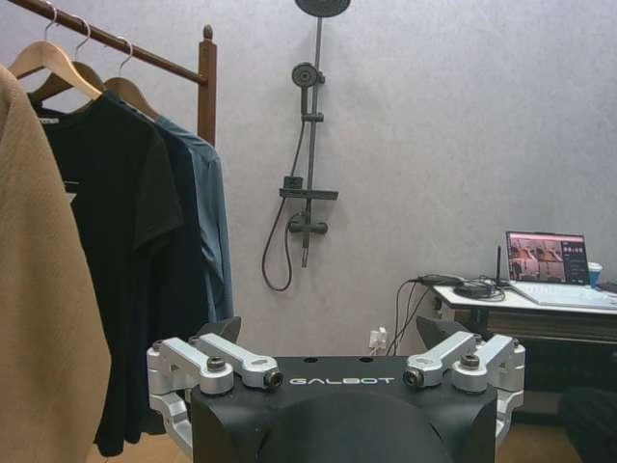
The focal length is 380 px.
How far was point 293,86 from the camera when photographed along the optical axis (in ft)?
6.099

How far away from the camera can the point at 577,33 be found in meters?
1.765

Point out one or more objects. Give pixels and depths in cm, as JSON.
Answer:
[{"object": "clothes rack", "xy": [204, 87], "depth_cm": 106.1}]

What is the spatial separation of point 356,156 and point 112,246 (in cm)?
138.2

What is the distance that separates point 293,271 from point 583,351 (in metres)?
1.268

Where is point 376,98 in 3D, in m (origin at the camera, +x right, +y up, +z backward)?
(0.325, 0.671, -1.845)

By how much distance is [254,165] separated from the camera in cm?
190.7

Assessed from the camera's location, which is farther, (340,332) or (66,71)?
(340,332)

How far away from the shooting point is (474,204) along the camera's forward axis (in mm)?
1868

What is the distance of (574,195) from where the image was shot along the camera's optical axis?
6.025 ft

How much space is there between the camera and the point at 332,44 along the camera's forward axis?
183.1 centimetres

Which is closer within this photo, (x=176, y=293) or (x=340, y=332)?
(x=176, y=293)

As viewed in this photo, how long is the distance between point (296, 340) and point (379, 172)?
956 mm

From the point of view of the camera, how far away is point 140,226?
0.693 meters

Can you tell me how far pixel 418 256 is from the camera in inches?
75.09

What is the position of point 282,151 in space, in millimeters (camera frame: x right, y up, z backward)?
(-132, 422, -1893)

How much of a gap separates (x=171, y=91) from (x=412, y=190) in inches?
51.13
